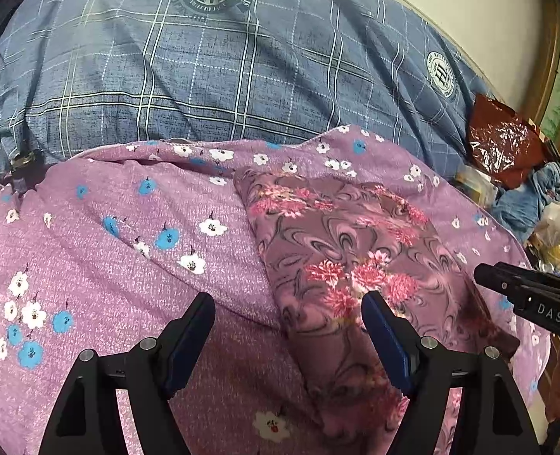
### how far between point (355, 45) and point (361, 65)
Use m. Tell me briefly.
distance from point (355, 45) to point (361, 65) is roughly 0.040 m

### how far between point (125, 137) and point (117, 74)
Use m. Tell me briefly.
distance from point (125, 137) to point (117, 74) is roughly 0.105 m

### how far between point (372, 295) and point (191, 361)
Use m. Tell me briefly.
distance from point (372, 295) to point (191, 361) is roughly 0.086 m

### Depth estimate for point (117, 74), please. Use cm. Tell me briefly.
The camera is separated from point (117, 74) by 24.0 cm.

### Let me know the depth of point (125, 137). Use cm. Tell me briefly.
The distance between the lens and point (125, 137) is 28.5 cm.

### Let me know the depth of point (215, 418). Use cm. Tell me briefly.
Seen from the camera, point (215, 418) lies at a depth of 9.7 cm.

